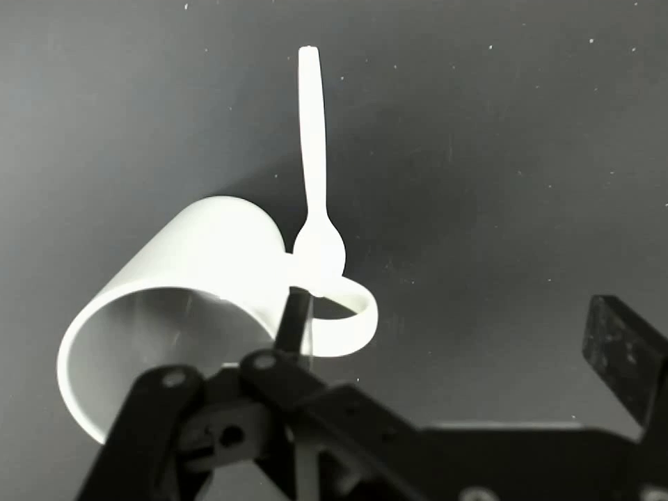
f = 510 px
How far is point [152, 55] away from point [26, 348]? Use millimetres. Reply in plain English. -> Point [26, 348] lies at a distance from point [152, 55] of about 201 mm.
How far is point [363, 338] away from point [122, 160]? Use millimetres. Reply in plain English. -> Point [122, 160] lies at a distance from point [363, 338] of about 172 mm.
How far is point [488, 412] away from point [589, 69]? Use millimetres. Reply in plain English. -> Point [589, 69] lies at a distance from point [488, 412] of about 241 mm.
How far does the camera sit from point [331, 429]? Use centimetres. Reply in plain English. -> Seen from the camera, point [331, 429] lies at a depth of 8.7 cm.
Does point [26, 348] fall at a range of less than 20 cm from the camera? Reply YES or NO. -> NO
